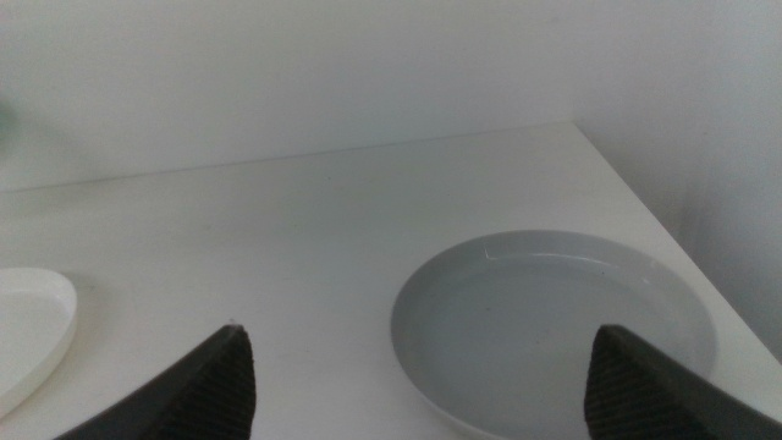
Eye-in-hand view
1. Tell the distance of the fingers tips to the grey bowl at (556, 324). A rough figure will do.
10 inches
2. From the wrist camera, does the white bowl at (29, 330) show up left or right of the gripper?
left
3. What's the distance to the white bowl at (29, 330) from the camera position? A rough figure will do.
16 inches
